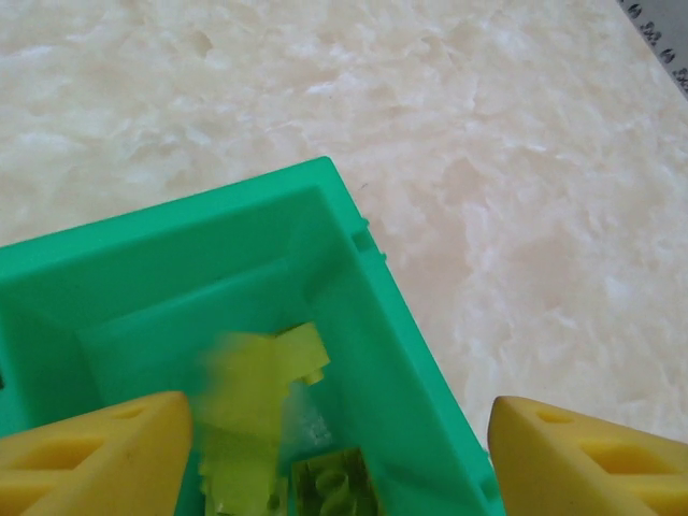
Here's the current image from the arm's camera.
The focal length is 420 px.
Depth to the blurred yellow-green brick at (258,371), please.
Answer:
Around 150 millimetres
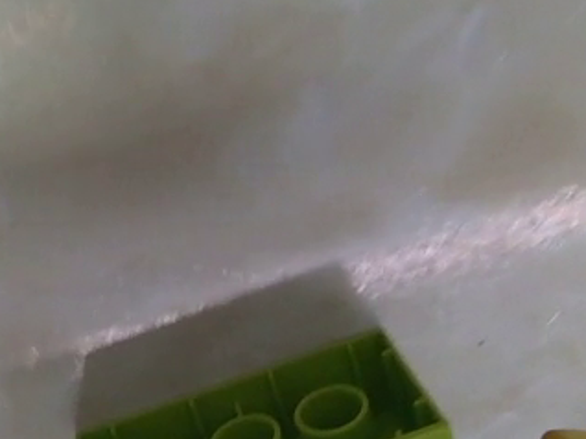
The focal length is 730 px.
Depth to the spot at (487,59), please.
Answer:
Around 131 millimetres
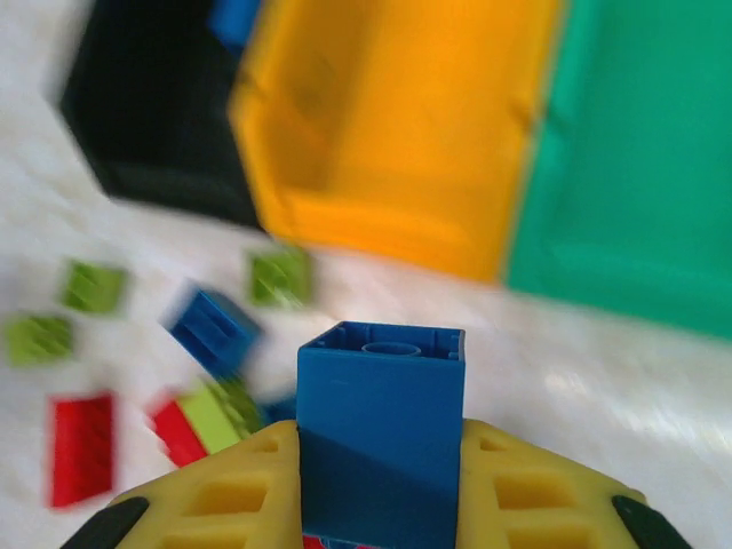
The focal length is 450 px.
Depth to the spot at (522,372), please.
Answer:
Around 220 millimetres
